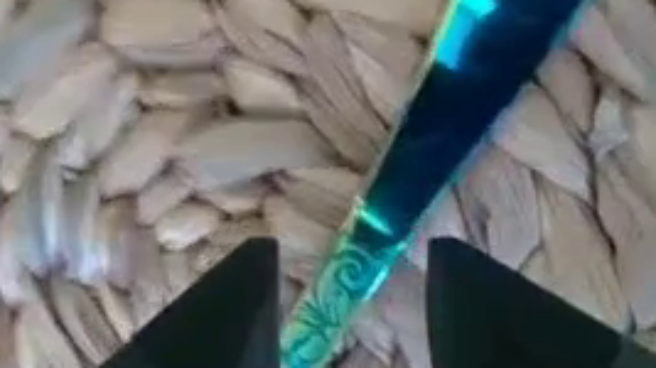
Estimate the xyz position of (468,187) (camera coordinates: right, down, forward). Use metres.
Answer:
(0.024, 0.000, 0.137)

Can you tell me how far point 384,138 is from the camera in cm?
14.0

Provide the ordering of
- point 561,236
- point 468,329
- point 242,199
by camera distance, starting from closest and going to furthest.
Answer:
point 468,329 → point 561,236 → point 242,199

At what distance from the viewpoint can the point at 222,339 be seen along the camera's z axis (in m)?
0.072

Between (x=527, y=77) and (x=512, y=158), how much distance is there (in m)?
0.014

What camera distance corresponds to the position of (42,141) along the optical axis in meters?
0.169

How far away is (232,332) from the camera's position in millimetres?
73

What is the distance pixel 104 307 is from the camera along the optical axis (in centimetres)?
17.3

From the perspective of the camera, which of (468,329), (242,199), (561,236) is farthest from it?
(242,199)

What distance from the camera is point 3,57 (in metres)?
0.167

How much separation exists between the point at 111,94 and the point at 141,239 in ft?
0.102

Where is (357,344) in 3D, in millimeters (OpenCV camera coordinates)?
(5, 30, 152)

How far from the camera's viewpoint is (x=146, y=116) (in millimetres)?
159

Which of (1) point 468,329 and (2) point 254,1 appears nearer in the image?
(1) point 468,329

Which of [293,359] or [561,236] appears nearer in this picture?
[561,236]

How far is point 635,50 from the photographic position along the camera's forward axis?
12.2 centimetres

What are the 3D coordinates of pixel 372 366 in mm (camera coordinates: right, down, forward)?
(8, 34, 152)

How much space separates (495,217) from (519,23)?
0.107ft

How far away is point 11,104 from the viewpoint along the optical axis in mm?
169

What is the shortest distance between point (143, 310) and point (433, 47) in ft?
0.275

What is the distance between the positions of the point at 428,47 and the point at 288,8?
0.087ft

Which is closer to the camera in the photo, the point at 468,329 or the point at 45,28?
the point at 468,329
